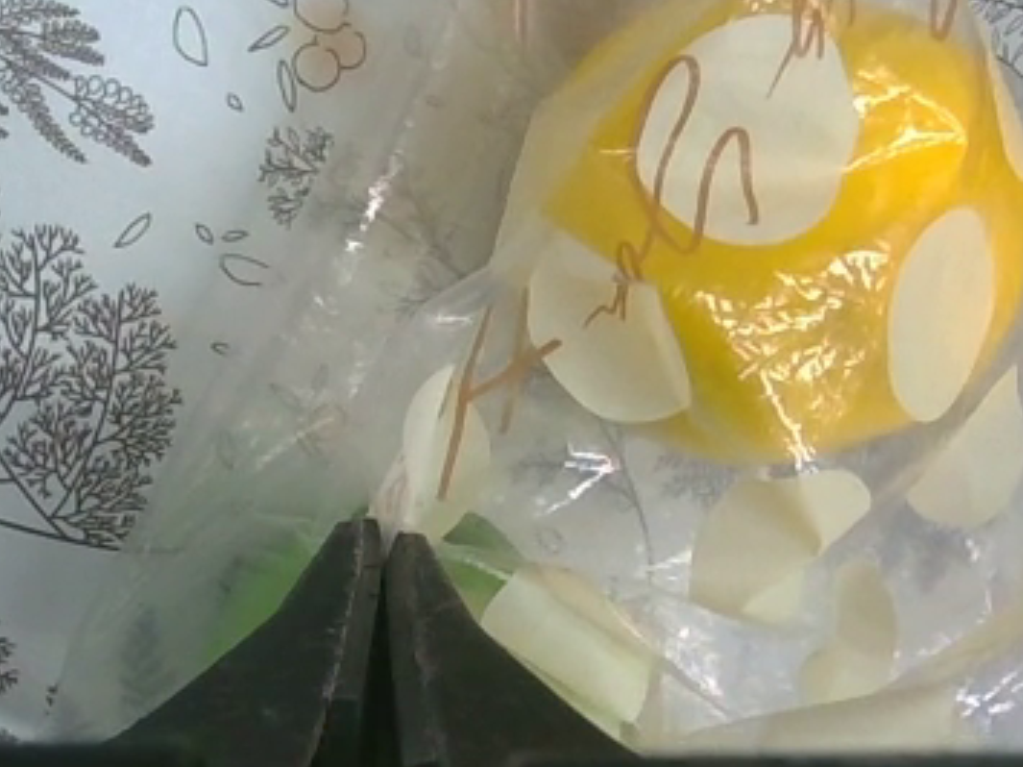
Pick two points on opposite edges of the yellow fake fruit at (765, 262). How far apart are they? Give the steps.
Physical size ≈ 5.6 cm
Endpoints: (719, 458), (821, 25)
Size in the image = √((821 − 719)² + (458 − 25)²) = 445 px
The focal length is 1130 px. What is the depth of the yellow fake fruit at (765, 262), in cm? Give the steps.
Depth = focal length × physical size / size in the image = 1130 × 5.6 / 445 = 14.2 cm
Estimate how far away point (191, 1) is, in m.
0.176
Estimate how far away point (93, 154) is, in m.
0.176
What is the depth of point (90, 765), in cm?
3.4
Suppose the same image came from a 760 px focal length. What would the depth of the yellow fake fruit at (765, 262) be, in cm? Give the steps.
Depth = focal length × physical size / size in the image = 760 × 5.6 / 445 = 9.6 cm
